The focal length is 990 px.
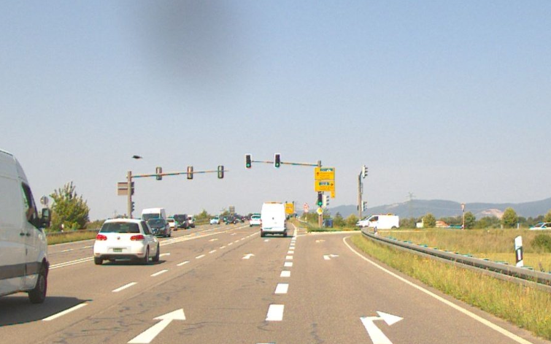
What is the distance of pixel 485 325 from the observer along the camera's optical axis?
14.9 metres

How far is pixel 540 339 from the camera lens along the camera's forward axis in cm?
1304

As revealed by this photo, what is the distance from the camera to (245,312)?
667 inches

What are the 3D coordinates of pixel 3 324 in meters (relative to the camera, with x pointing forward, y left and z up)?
(14.91, 3.97, -2.15)

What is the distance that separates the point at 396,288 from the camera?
75.4 ft

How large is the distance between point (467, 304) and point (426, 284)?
5477 mm

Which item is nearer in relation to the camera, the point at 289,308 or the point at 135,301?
the point at 289,308

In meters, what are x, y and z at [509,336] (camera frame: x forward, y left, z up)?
(13.51, -3.26, -2.18)

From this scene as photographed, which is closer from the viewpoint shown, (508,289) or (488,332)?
(488,332)

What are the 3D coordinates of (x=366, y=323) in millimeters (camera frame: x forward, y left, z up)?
(15120, -1388, -2220)

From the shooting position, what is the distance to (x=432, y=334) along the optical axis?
13876 mm

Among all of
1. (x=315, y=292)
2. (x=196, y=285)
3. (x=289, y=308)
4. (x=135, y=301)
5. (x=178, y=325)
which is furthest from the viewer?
(x=196, y=285)

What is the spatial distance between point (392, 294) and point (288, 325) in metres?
6.70

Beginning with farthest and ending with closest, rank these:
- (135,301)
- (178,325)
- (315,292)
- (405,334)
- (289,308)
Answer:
(315,292), (135,301), (289,308), (178,325), (405,334)

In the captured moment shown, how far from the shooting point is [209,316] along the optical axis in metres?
16.2

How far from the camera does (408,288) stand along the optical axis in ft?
75.7

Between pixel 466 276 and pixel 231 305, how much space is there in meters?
5.01

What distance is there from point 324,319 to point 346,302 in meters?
3.32

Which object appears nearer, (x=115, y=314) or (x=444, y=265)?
(x=115, y=314)

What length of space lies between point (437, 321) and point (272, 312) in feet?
9.87

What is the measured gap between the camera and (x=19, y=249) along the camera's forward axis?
16.8m

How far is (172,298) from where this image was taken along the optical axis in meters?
19.8

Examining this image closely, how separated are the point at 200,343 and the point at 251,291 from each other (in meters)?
9.21
